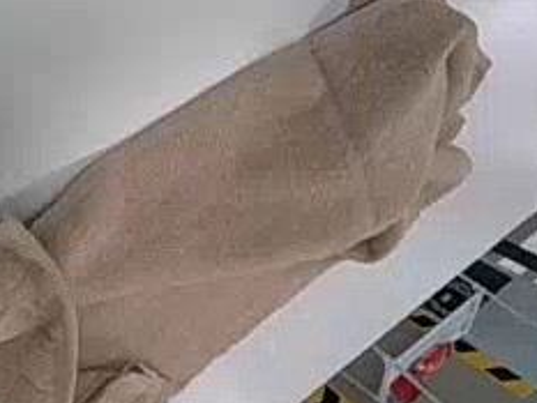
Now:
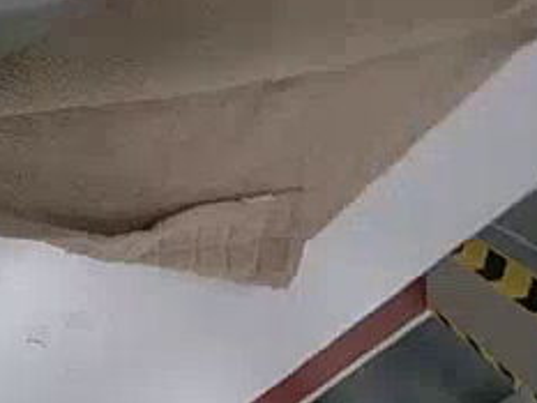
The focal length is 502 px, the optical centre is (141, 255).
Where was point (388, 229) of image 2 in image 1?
out of view
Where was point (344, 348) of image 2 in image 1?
out of view
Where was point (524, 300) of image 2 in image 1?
out of view
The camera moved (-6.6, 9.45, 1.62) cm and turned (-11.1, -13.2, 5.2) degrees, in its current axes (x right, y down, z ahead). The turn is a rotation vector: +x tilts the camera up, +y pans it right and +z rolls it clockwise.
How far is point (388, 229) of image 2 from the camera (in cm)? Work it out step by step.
Match in image 1: out of view, so can't triangulate
Estimated depth ≈ 48.3 cm
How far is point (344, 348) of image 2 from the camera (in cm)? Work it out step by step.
Match in image 1: out of view, so can't triangulate
Estimated depth ≈ 267.3 cm
